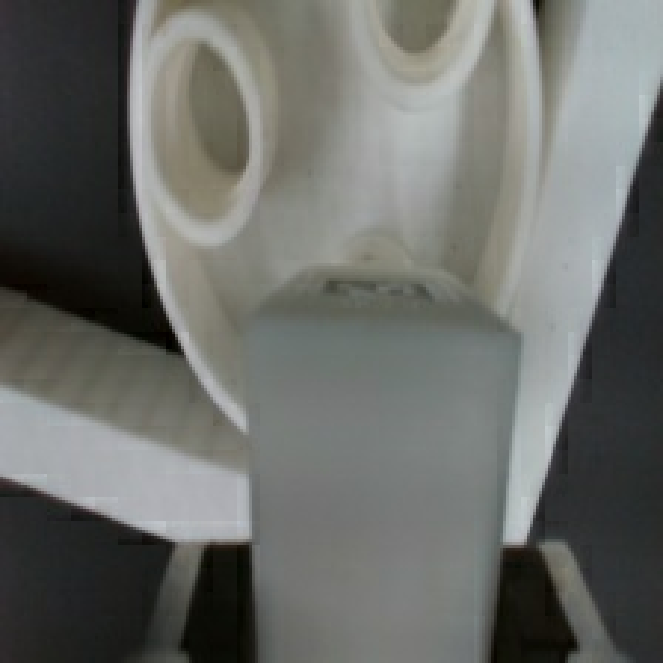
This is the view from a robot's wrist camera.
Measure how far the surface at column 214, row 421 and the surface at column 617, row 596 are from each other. About 159 millimeters
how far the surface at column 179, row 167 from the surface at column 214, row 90 About 17 millimeters
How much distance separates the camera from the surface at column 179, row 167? About 126 millimeters
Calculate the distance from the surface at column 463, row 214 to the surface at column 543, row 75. About 29 millimeters
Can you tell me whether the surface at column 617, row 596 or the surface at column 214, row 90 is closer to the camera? The surface at column 214, row 90
